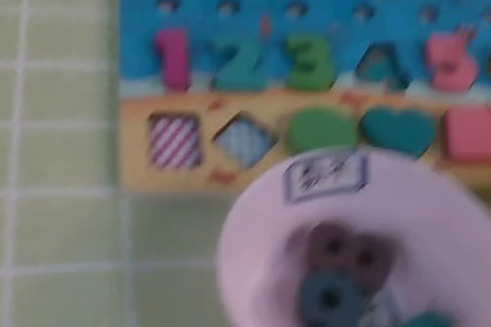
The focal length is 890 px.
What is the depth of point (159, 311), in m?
0.378
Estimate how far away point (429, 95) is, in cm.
48.8
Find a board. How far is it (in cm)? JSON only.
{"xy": [490, 67], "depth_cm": 51.3}
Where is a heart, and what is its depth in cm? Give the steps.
Pixel: (407, 133)
Opposite edges: (362, 120), (434, 138)
Size in pixels = √((434 - 362)² + (138 - 120)²) = 74 px
True size ≈ 3.8 cm
Distance from the camera = focal length · true size / size in pixels = 890 · 3.8 / 74 = 45.7 cm
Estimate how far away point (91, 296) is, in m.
0.378
